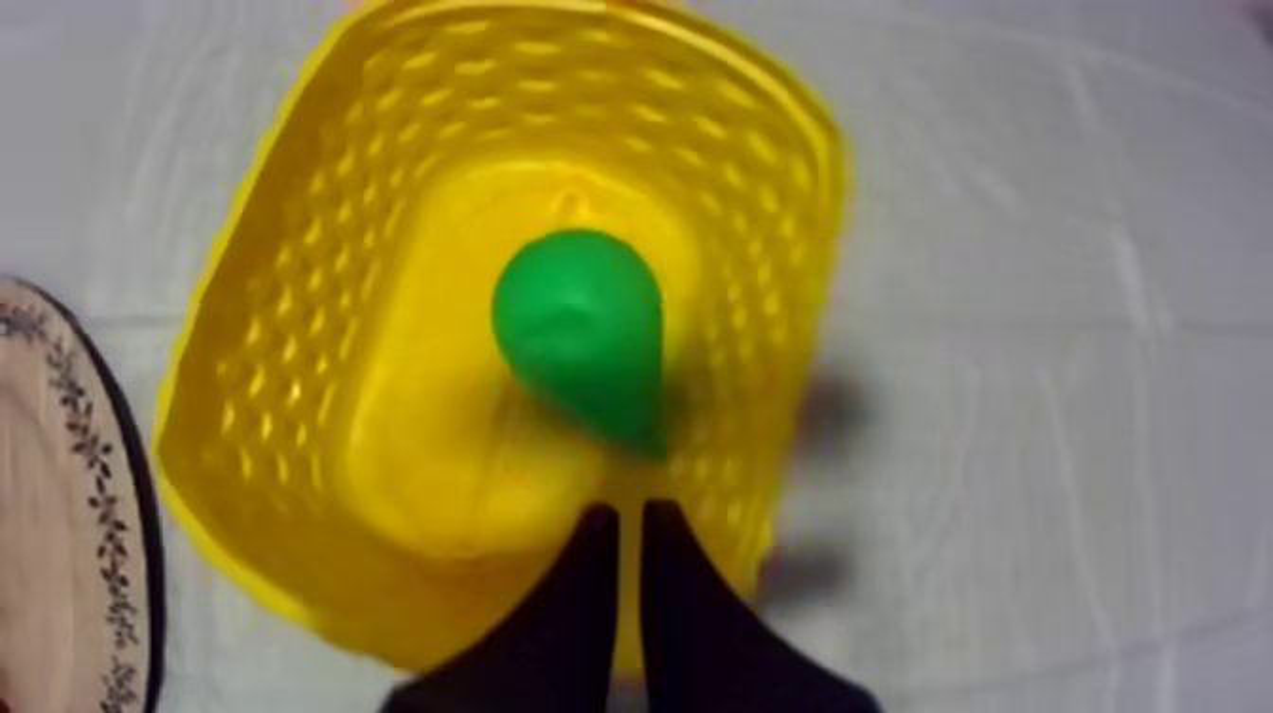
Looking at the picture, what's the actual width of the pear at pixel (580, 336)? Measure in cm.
5.9cm.

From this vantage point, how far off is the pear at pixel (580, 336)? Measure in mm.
255mm.

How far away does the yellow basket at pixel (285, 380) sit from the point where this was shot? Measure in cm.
24.2cm.

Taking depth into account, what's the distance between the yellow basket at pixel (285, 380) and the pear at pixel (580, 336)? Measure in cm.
11.0cm.

